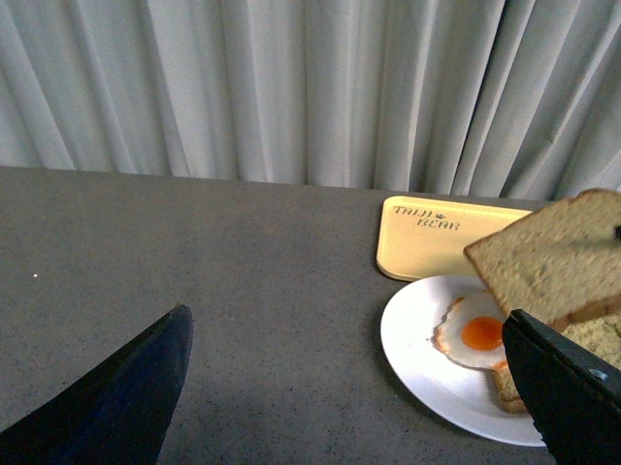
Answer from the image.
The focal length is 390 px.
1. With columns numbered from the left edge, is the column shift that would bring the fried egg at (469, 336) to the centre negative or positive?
negative
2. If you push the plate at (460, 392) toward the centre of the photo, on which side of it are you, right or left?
right
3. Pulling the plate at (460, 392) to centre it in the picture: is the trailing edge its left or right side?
right
